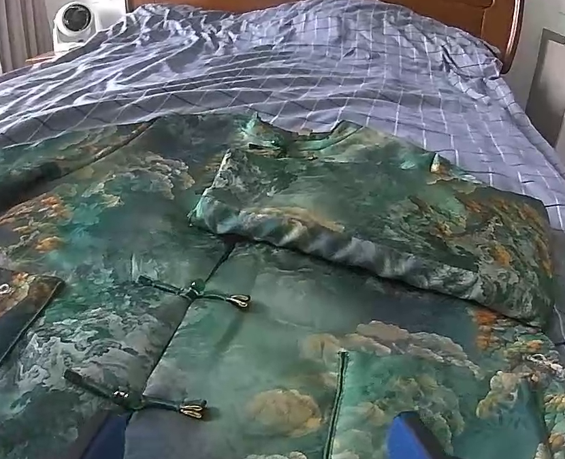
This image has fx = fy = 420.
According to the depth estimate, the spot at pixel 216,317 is 24.9 centimetres from the camera.
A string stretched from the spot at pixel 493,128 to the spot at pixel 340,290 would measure 69.3 centimetres.
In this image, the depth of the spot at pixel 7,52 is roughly 185.9 centimetres.
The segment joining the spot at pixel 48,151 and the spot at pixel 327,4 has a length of 128.6 centimetres.
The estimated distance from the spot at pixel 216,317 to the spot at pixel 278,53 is 113.6 centimetres.
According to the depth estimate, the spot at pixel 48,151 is 45.0 centimetres from the camera.
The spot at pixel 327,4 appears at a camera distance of 139.4 centimetres.
